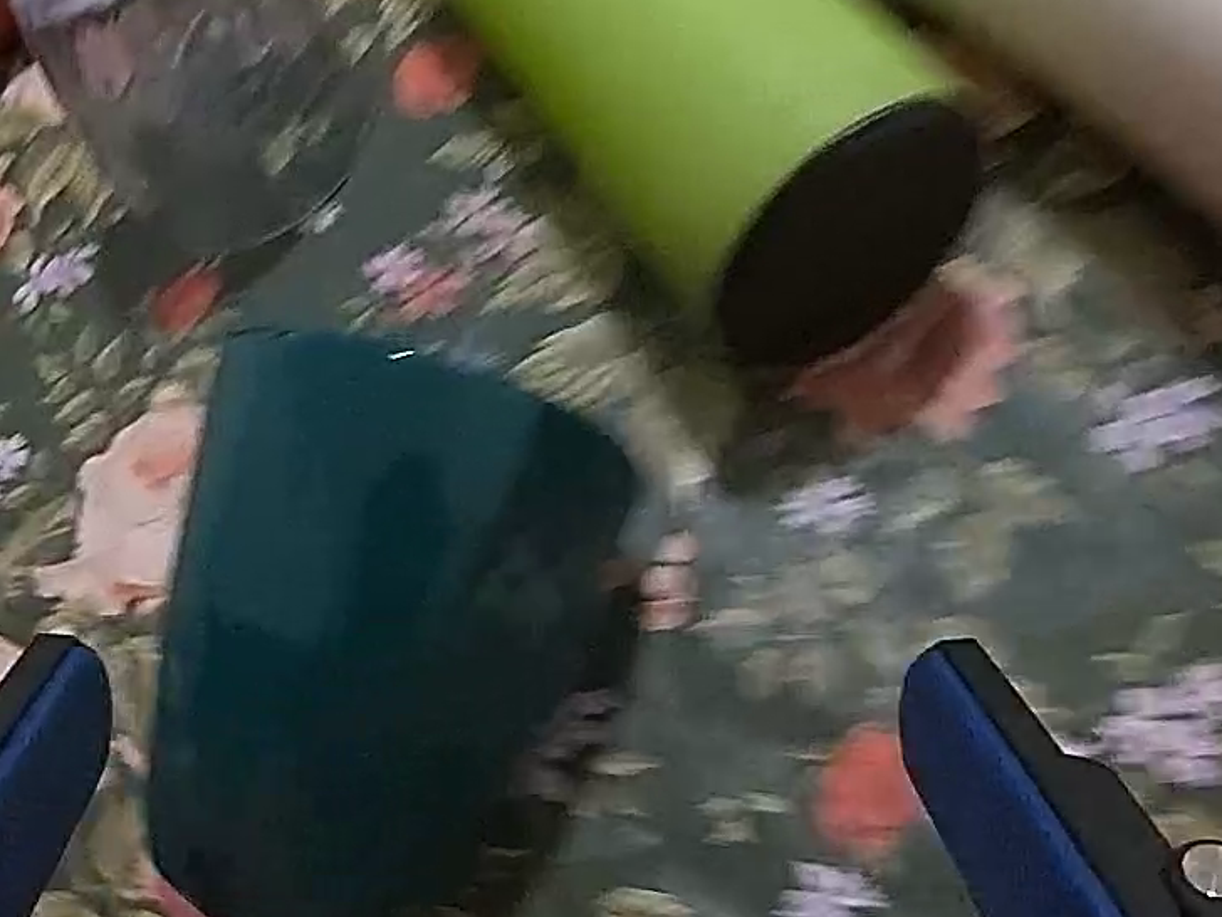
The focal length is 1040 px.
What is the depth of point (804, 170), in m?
0.153
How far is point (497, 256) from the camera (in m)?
0.234
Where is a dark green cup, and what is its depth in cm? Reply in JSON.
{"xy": [402, 578], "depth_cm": 13.2}
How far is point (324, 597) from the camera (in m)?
0.132
